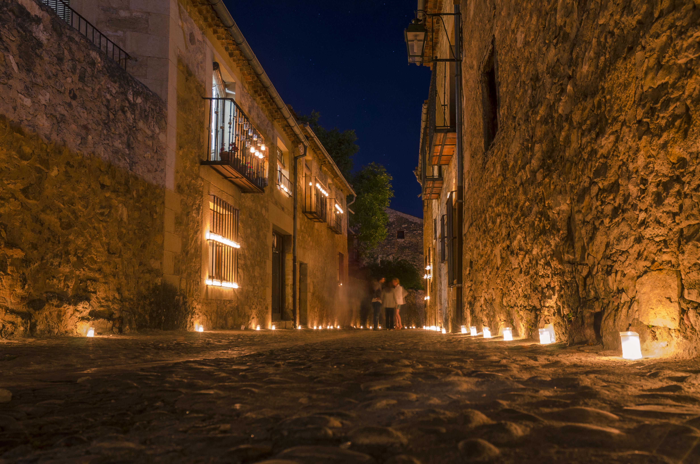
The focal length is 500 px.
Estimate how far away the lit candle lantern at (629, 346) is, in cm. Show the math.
Edges: (628, 331), (632, 359)
Real size ≈ 13.5 cm
Size in pixels = √((632 - 628)² + (359 - 331)²) = 28 px
Distance from the camera = focal length · real size / size in pixels = 500 · 13.5 / 28 = 241.1 cm
